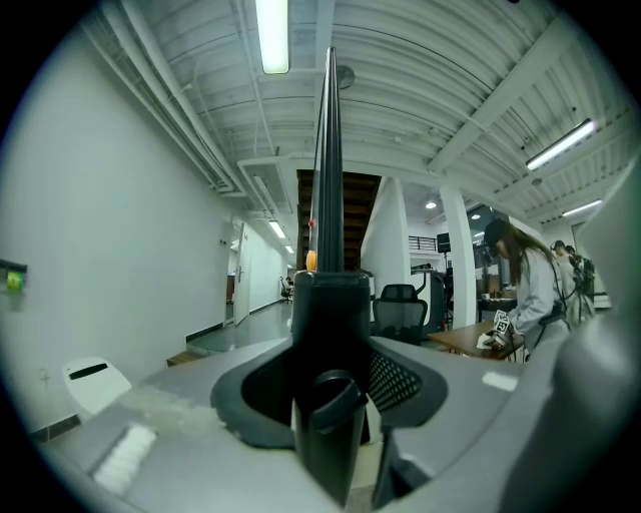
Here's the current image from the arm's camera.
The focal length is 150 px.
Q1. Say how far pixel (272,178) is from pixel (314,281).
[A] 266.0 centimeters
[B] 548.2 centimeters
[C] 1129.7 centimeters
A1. [A]

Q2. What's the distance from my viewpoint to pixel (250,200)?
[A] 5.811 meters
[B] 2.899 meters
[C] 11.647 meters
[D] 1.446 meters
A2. [B]

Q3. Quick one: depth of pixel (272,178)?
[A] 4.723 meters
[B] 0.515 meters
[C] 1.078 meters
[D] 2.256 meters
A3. [D]

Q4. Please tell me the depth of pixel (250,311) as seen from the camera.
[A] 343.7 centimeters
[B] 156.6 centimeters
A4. [A]

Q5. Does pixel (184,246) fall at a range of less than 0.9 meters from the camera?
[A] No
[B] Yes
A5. [A]

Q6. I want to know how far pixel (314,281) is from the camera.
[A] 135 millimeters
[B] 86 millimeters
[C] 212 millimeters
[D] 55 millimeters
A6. [B]

